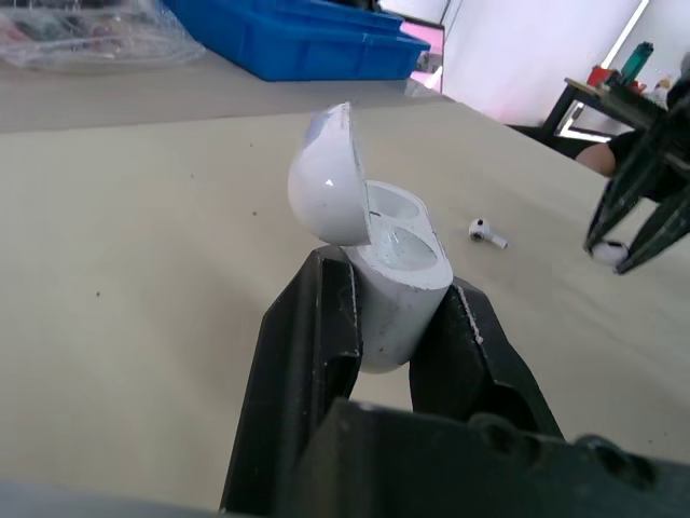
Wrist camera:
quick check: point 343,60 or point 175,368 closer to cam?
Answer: Pretty sure it's point 175,368.
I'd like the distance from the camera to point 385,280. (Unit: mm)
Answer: Point 385,280 sits about 71 mm away.
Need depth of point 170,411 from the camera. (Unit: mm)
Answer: Depth: 144 mm.
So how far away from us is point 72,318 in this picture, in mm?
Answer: Roughly 158 mm from the viewpoint.
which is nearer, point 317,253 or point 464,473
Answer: Point 464,473.
